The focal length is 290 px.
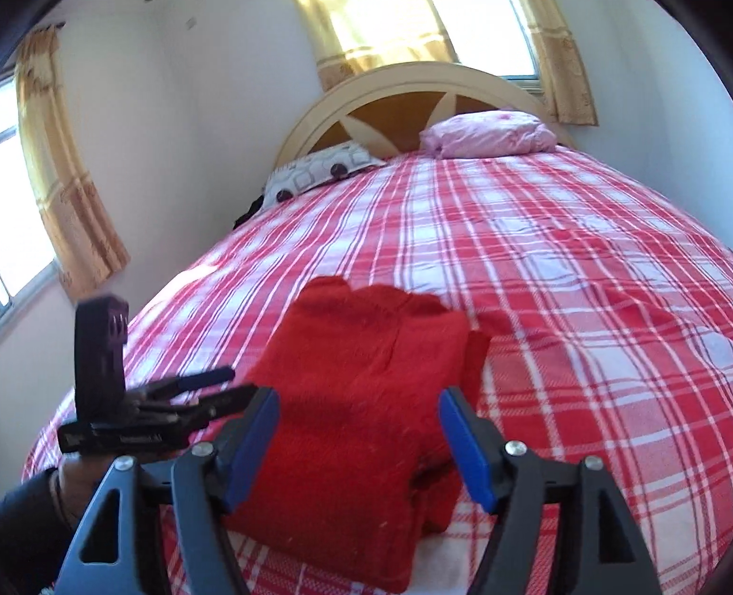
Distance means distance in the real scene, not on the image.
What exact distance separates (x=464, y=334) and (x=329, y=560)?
18.5 cm

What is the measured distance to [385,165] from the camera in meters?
1.232

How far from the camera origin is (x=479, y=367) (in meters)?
0.216

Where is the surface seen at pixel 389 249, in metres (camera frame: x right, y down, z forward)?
(0.038, -0.079, 0.477)

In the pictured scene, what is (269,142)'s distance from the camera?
1608 millimetres

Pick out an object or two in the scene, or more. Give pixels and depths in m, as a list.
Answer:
- pink pillow [489,133]: 0.948 m
- curved headboard [413,84]: 1.223 m
- patterned pillow [318,171]: 1.211 m

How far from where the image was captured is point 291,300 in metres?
0.417

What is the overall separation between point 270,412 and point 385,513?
0.086 m

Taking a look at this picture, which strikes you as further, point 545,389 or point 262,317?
point 262,317

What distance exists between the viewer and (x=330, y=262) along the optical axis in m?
0.490

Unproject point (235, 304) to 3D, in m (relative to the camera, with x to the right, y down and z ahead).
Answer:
(-0.226, 0.010, 0.467)

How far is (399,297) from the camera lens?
0.279 meters

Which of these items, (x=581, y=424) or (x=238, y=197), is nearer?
(x=581, y=424)

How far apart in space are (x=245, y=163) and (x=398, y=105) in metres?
1.068

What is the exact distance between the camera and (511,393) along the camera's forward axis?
0.643 ft

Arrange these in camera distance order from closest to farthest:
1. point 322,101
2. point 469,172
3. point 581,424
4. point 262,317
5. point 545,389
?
point 581,424
point 545,389
point 262,317
point 469,172
point 322,101

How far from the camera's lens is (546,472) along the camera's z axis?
0.061 meters

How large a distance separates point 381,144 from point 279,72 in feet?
2.676
